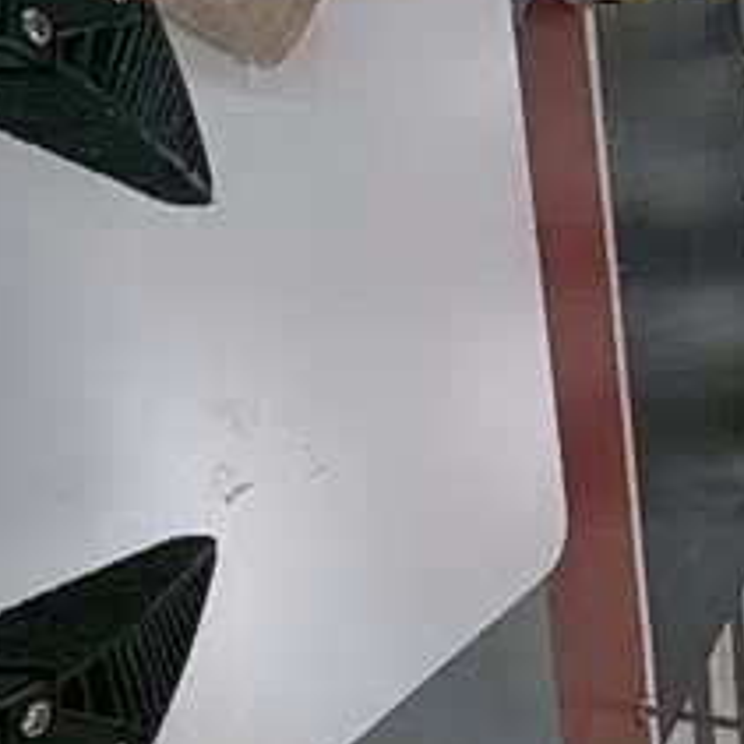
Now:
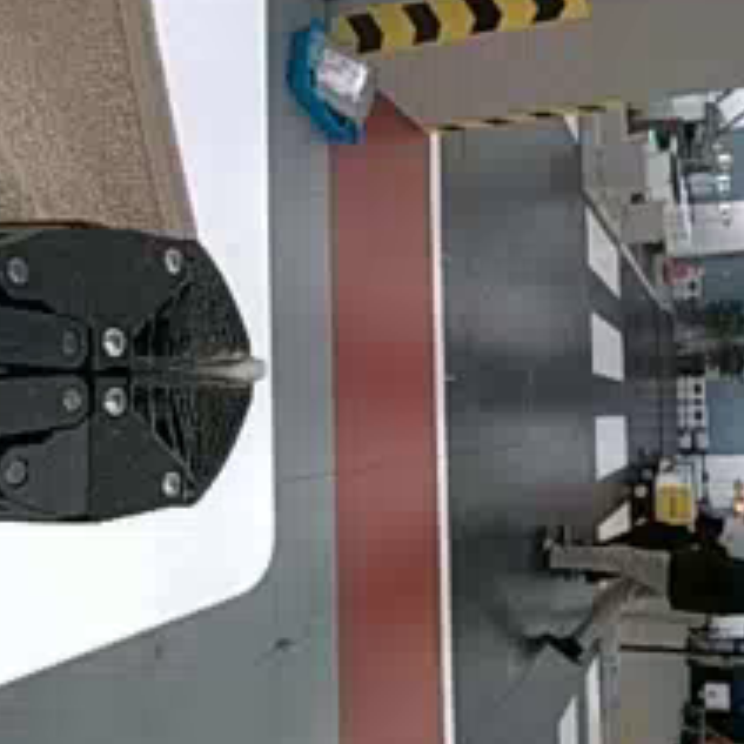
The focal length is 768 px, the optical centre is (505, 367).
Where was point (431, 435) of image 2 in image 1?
[608, 325]
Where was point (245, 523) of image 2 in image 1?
[544, 494]
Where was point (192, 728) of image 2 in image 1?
hidden
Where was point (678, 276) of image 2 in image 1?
out of view
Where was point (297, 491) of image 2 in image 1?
hidden
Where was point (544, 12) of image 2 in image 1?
out of view
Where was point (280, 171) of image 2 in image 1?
hidden
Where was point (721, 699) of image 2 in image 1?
out of view
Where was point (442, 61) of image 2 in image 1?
out of view
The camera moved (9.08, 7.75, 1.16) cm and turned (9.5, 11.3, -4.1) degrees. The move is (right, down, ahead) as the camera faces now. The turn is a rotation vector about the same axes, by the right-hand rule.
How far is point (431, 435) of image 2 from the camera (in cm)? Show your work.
Match in image 1: (608, 325)
Lens distortion: small
Without the rotation = (608, 325) rotated by (-9.5, -11.3, 4.1) degrees = (454, 455)
Disparity in x = 454 - 431 = 23 px
Pixels from centre = 454 - 505 = -51 px
Depth = (focal length * move right - pixels from centre * move ahead) / disparity = (768 * 9.08 - (-51) * 1.16) / 23 = (6973.44 - (-59.16)) / 23 = 7032.6 / 23 = 305.8 cm
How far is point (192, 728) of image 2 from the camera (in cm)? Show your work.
Match in image 1: hidden, so can't triangulate
Estimated depth ~ 170.1 cm
